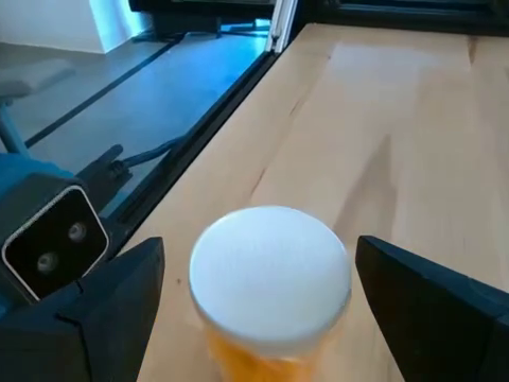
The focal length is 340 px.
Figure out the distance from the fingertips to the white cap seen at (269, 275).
~0.6 inches.
